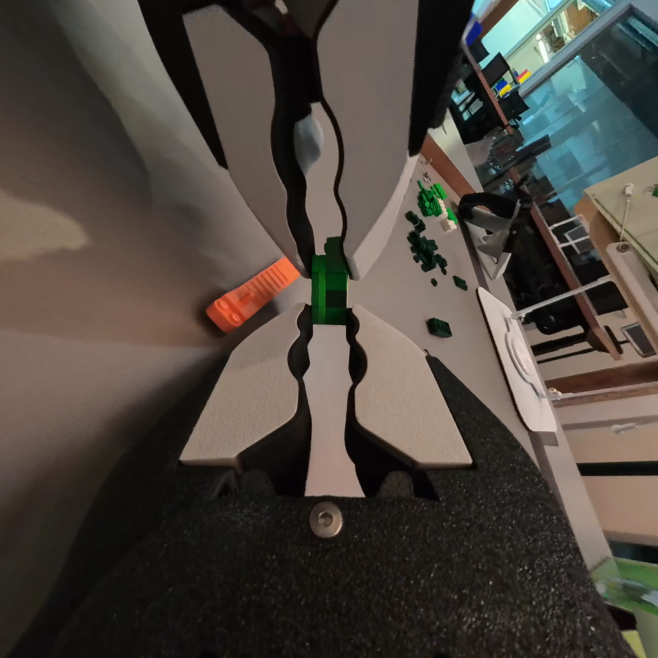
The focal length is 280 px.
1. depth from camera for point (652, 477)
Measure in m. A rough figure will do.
approx. 2.5 m
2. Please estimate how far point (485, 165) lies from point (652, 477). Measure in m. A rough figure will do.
approx. 4.4 m
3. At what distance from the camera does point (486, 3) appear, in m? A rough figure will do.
approx. 2.7 m
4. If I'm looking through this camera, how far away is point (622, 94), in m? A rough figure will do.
approx. 3.5 m
